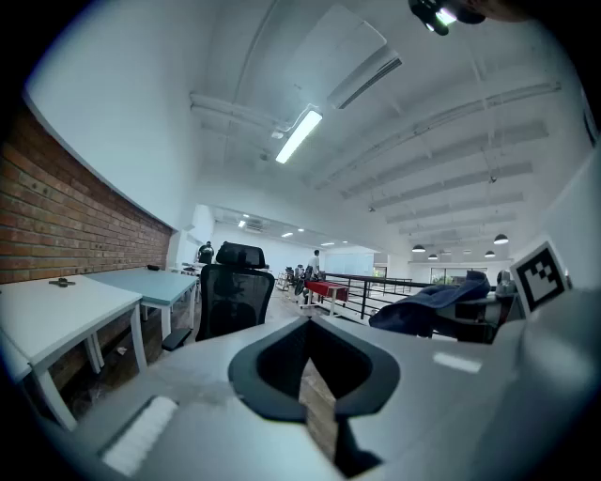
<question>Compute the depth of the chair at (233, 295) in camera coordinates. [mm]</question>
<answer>901 millimetres</answer>
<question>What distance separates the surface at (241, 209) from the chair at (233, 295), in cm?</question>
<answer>241.0 centimetres</answer>
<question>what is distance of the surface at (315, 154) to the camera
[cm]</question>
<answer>266.4 centimetres</answer>
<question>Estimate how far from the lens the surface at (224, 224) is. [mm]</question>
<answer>4819 millimetres</answer>
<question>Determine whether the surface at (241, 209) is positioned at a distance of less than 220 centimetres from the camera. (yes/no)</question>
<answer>no</answer>
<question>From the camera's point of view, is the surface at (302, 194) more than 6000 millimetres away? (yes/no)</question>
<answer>no</answer>
